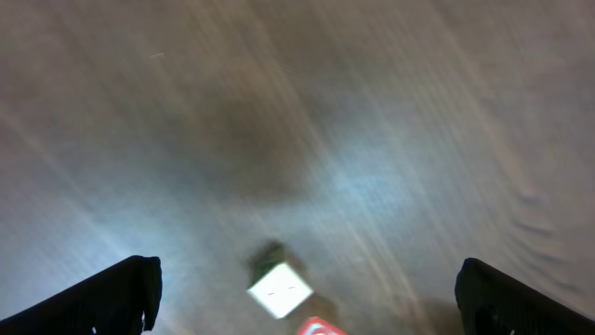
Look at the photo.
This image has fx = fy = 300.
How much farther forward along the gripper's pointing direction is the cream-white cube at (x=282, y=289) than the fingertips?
Estimated 2.8 inches.
